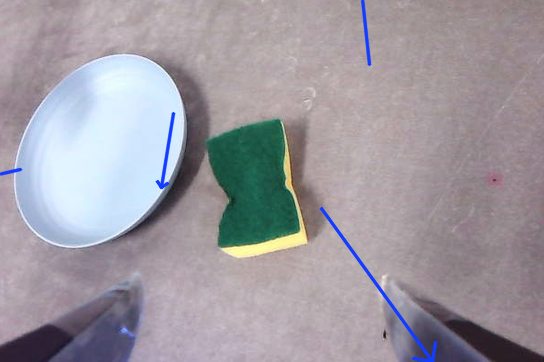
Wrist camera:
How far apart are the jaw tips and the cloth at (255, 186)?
19.0 centimetres

